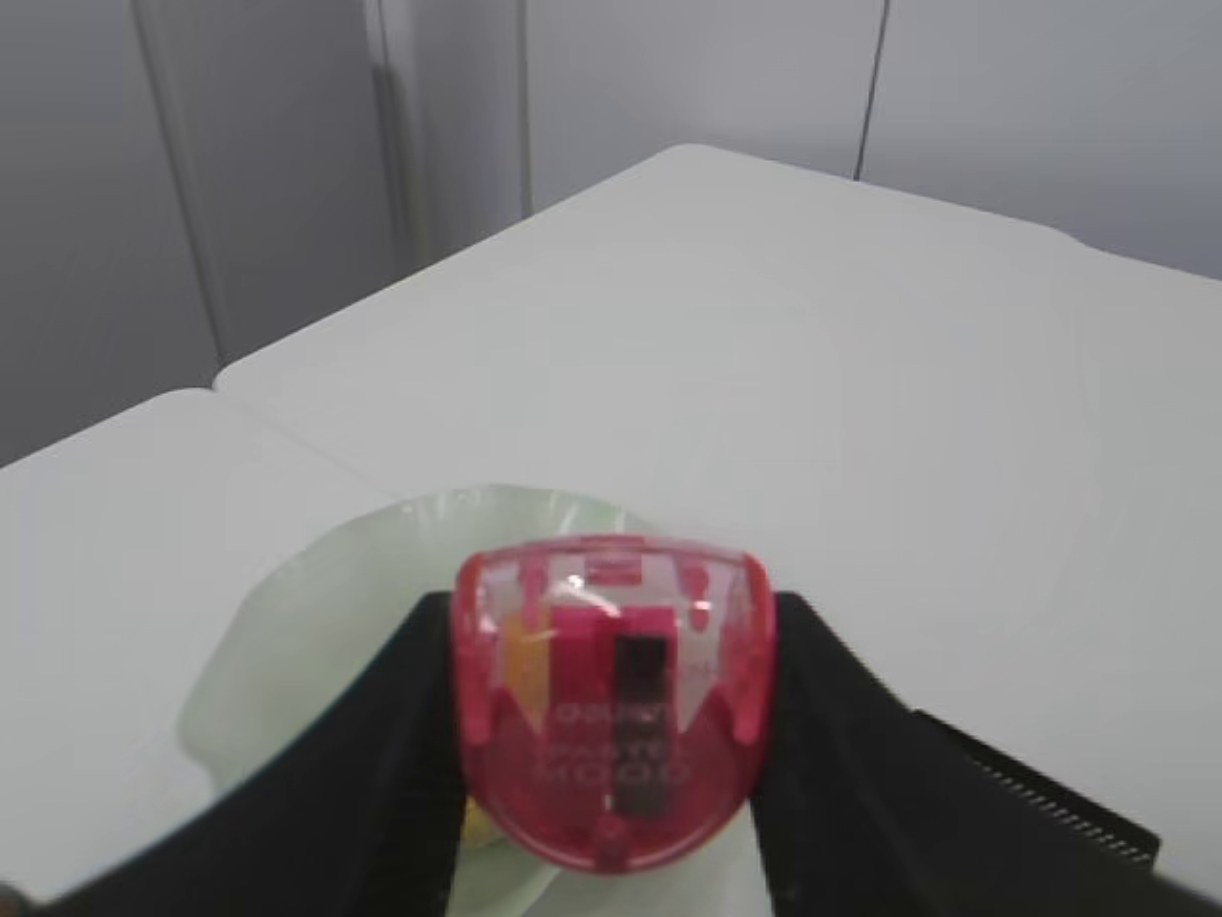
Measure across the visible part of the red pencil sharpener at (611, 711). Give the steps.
Real size ≈ 3.7 cm
Endpoints: (611, 535), (611, 874)
Size in the image = 874 - 535 = 339 px
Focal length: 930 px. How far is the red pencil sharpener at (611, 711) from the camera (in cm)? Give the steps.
Depth = focal length * real size / size in the image = 930 * 3.7 / 339 = 10.2 cm
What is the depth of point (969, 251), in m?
0.829
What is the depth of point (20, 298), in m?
1.021
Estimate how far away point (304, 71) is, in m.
1.267
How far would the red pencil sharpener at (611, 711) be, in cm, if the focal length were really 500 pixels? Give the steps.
Depth = focal length * real size / size in the image = 500 * 3.7 / 339 = 5.5 cm
